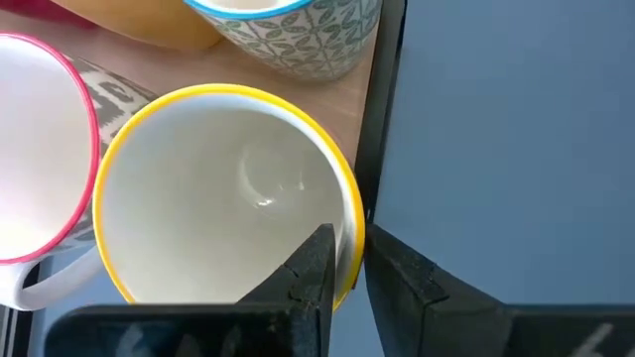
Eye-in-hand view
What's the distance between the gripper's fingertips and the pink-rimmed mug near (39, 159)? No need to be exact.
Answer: 14 cm
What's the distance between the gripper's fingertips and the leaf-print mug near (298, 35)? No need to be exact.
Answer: 8 cm
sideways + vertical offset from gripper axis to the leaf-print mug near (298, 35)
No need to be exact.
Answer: left by 2 cm / up by 7 cm
